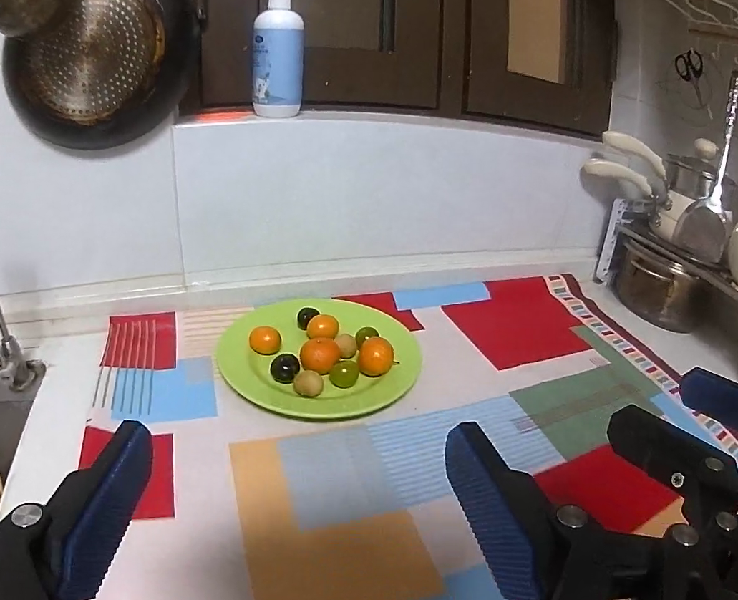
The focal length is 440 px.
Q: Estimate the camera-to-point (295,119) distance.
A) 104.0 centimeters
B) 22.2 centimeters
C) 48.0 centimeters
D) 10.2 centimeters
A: C
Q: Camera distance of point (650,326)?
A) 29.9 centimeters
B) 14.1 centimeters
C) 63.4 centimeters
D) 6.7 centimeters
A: C
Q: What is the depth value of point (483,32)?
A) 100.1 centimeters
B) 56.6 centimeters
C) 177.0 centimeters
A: B
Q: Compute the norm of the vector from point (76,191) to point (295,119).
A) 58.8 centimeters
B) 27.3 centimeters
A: B
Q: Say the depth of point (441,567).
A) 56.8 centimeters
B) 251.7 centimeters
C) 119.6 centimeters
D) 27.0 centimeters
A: D
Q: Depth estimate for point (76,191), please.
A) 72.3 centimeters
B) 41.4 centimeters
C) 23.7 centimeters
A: B
